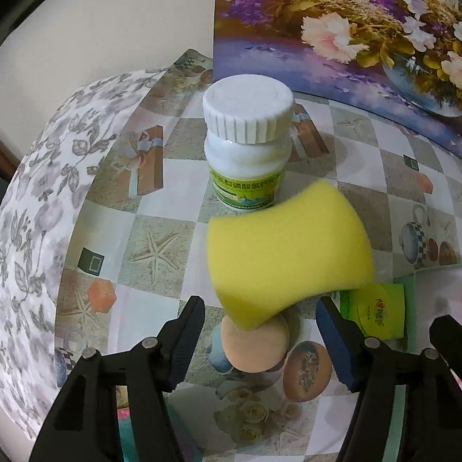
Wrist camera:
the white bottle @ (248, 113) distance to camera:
3.6 inches.
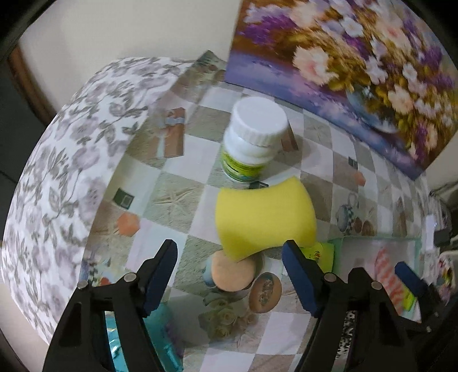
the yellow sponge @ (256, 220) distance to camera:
6.2 inches.
